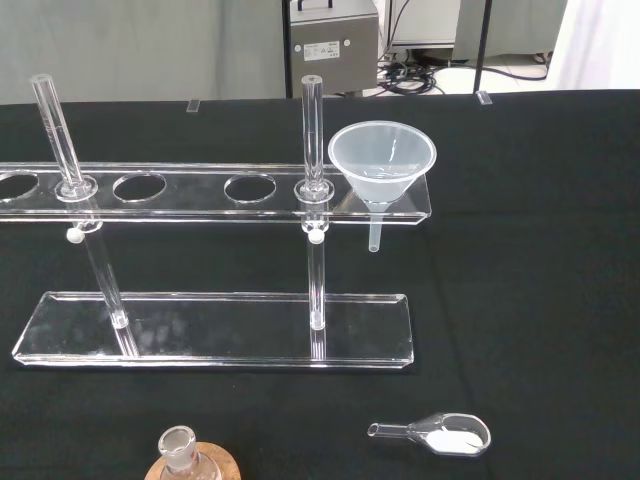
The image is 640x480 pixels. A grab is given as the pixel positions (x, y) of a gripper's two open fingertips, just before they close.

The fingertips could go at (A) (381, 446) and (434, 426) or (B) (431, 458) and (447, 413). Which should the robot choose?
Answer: B

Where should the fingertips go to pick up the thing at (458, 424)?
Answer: [[430, 403], [440, 475]]

